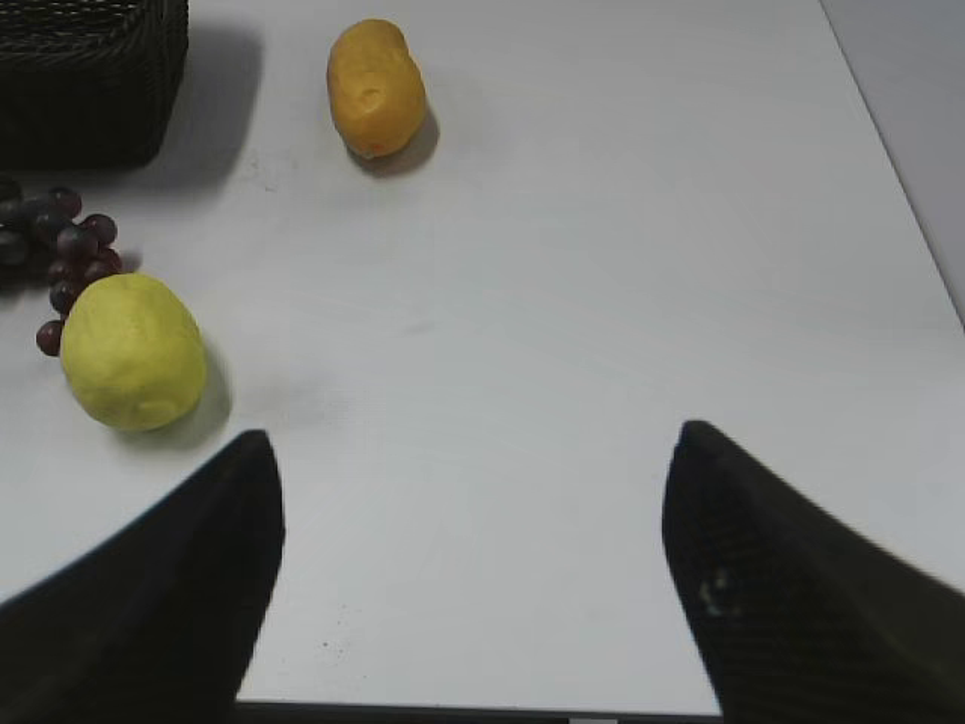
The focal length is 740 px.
end effector centering move for the yellow oval fruit at (x=377, y=91): Left 2.2 inches; up 0.8 inches
